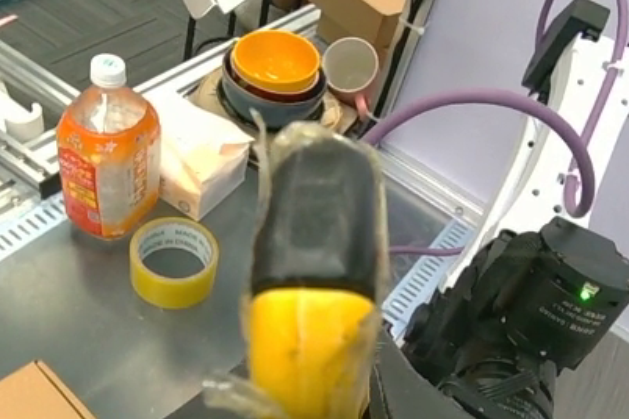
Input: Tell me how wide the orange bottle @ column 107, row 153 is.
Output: 9.7cm
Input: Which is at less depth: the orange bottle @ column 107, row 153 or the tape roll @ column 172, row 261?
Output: The orange bottle
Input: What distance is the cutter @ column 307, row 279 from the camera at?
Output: 6.7cm
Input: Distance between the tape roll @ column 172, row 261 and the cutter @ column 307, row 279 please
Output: 62.9cm
